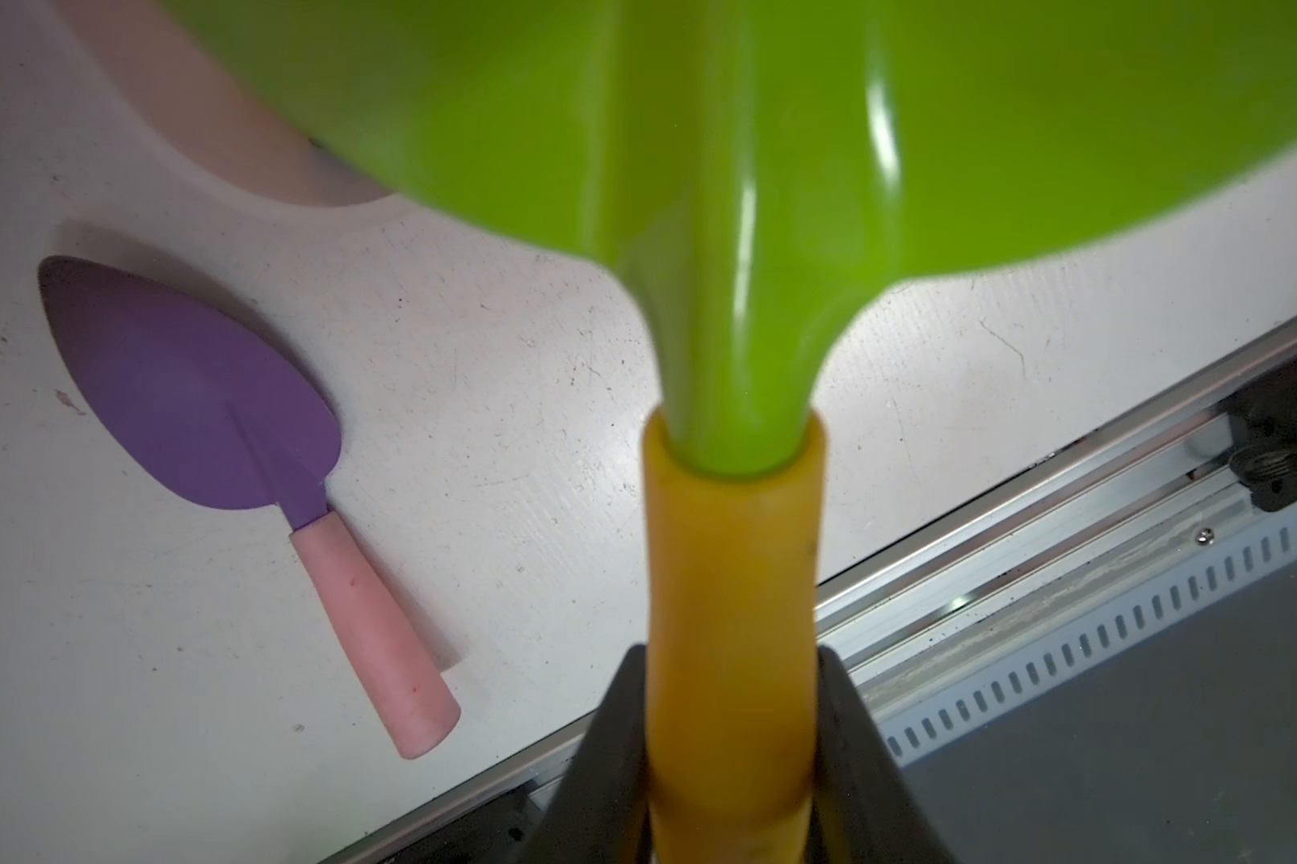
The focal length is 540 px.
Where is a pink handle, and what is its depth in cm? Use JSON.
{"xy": [391, 660], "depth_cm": 22.1}
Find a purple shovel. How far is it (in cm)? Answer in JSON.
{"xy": [202, 401], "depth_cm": 19.8}
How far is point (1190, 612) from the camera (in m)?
0.306
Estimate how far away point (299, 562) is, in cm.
23.5
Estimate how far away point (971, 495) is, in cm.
26.8
